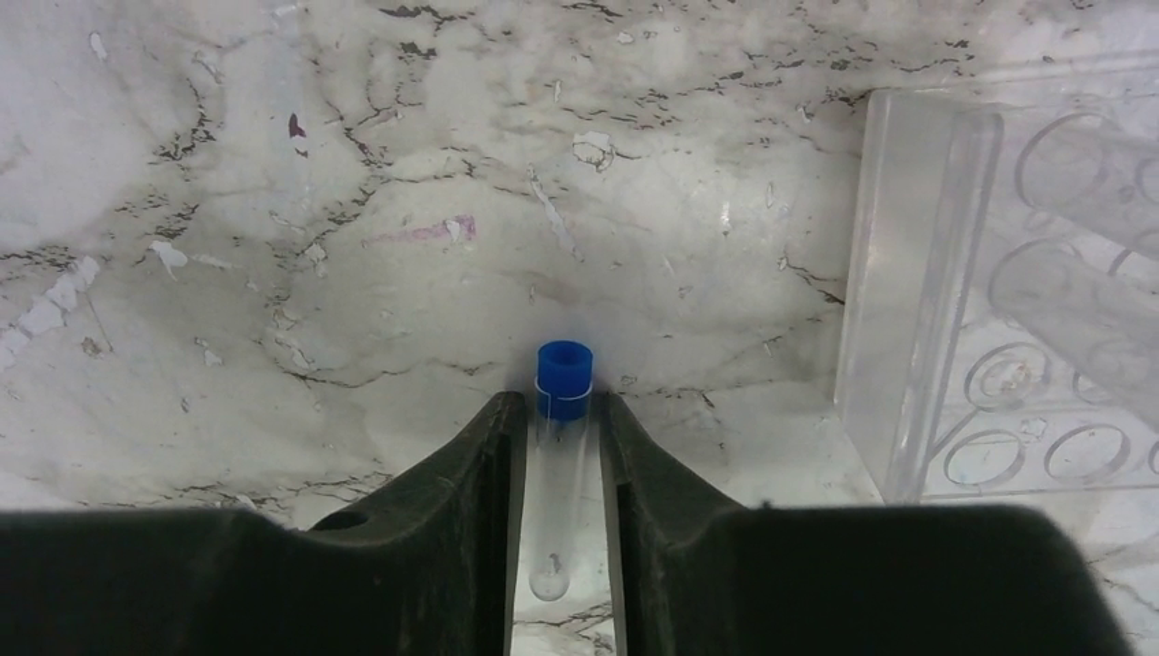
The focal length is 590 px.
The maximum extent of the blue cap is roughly 0.019 meters.
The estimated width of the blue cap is 0.013 meters.
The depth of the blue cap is 0.141 meters.
